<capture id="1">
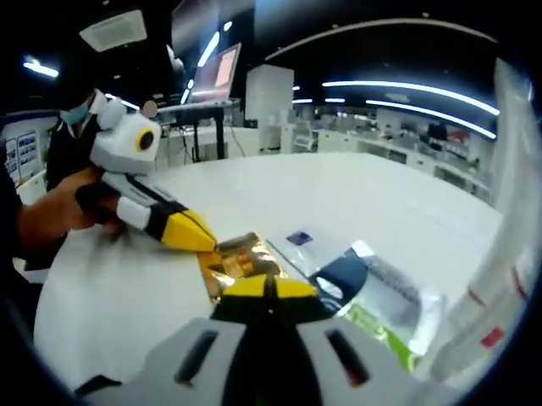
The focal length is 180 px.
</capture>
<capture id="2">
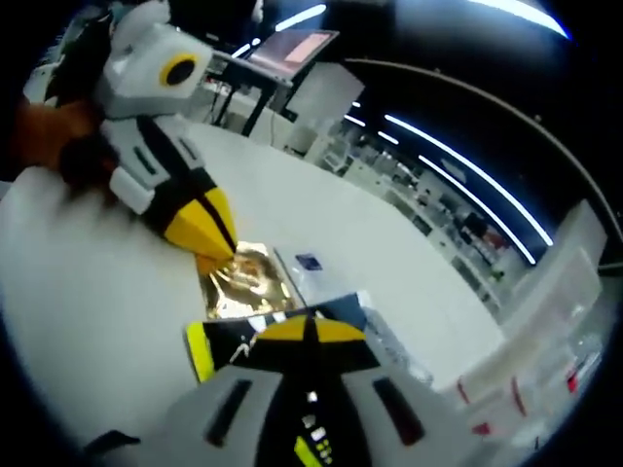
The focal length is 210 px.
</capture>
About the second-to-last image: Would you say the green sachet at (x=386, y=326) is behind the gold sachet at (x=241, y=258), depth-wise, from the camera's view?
Nope
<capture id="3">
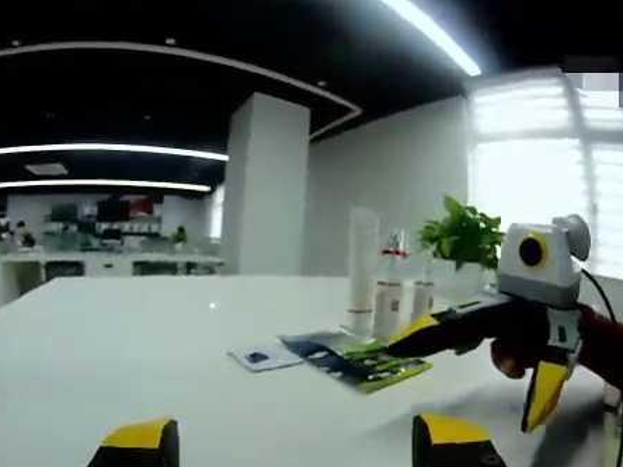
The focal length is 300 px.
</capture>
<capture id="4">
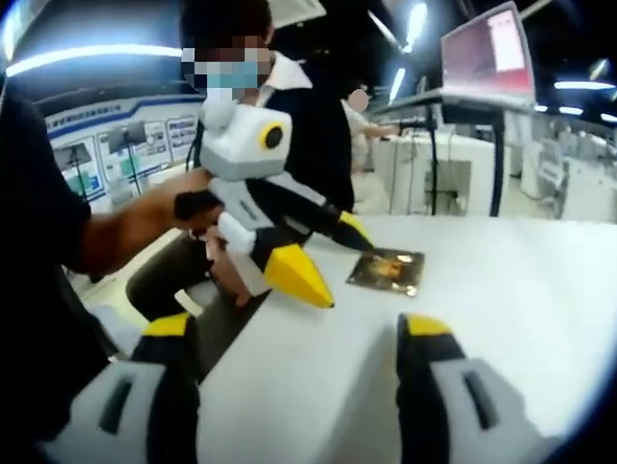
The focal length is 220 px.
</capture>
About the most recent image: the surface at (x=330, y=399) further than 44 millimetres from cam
Yep
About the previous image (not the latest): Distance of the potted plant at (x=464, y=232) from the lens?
Somewhere near 1007 millimetres.
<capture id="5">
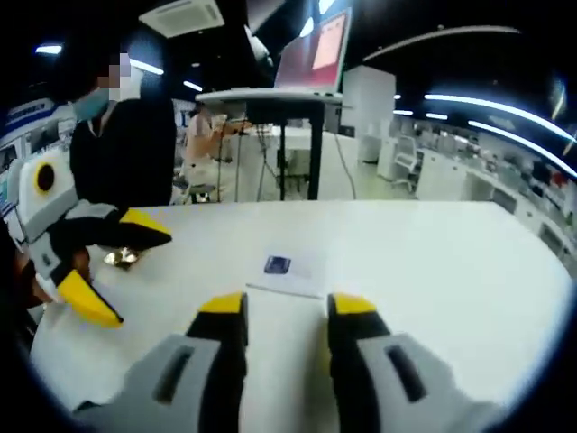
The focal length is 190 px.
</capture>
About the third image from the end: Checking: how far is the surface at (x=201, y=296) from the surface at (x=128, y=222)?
That's roughly 4906 millimetres.
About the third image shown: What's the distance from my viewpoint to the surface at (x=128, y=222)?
Looks like 4546 millimetres.
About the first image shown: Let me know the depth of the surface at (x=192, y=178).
I'd say 368 millimetres.
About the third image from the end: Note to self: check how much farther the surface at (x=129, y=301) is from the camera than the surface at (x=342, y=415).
It's 309 millimetres farther away.
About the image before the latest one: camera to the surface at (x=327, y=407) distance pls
The depth is 90 millimetres.
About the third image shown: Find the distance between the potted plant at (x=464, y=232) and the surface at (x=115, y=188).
My estimate is 5651 millimetres.
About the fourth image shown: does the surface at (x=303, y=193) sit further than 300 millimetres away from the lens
Nope
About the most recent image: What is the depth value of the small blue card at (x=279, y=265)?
About 176 millimetres from the camera.
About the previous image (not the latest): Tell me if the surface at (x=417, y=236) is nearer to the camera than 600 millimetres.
Yep
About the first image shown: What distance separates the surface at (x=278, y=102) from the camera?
Around 4412 millimetres.
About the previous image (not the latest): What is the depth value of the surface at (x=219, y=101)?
The depth is 151 millimetres.
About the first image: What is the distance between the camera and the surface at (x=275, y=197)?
I'd estimate 288 millimetres.
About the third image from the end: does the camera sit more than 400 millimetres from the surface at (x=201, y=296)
Yep
